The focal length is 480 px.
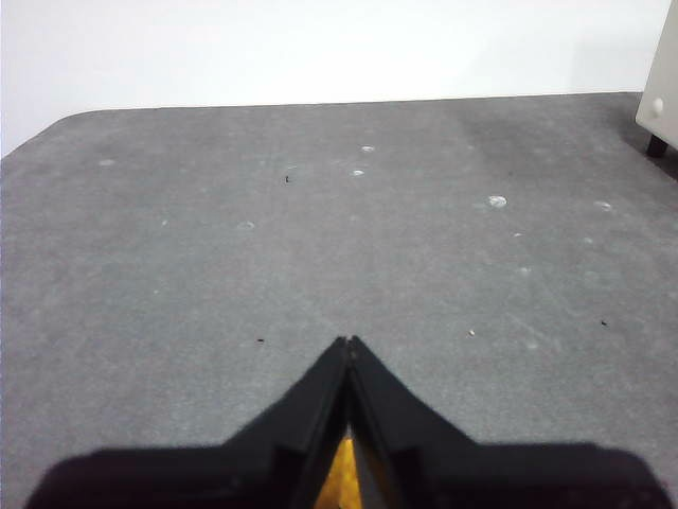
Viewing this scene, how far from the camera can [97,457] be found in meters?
0.057

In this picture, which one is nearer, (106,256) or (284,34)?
(106,256)

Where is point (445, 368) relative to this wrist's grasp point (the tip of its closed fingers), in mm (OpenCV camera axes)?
(57, 37, 158)

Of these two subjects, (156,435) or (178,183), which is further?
(178,183)

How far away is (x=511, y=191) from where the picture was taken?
0.468 m

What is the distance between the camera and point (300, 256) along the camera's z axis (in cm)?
38.2

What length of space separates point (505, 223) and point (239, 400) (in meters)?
0.270

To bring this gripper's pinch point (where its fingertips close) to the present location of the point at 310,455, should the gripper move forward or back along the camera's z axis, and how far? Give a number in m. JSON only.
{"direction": "back", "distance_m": 0.047}

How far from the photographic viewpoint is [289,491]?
6.4 centimetres

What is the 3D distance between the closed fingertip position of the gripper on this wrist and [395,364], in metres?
0.167

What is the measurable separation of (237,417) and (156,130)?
497 millimetres

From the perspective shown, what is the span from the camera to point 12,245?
1.328 feet

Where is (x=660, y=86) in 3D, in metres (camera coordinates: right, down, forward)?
(0.322, -0.174, 0.496)

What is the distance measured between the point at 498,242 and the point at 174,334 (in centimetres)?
25.6

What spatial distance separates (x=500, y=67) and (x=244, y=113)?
0.384m

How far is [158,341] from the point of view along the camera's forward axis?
30.4 cm

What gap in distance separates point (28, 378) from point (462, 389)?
25.1cm

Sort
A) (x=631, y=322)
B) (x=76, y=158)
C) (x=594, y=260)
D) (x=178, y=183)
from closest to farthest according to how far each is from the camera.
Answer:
(x=631, y=322)
(x=594, y=260)
(x=178, y=183)
(x=76, y=158)

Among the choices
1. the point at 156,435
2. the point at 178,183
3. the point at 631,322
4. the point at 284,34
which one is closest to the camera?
the point at 156,435

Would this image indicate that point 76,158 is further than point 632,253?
Yes

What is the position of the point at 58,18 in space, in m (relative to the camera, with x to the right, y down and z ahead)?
(-0.388, -0.319, 0.647)

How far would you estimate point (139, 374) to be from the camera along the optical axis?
0.283m

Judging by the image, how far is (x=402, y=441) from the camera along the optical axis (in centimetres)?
7.9

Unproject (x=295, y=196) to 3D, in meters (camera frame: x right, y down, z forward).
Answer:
(-0.051, -0.057, 0.469)

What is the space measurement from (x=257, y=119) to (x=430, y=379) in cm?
50.5

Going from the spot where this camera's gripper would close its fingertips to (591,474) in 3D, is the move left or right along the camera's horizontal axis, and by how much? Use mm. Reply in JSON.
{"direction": "right", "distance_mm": 25}

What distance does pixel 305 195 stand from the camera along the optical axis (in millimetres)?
471
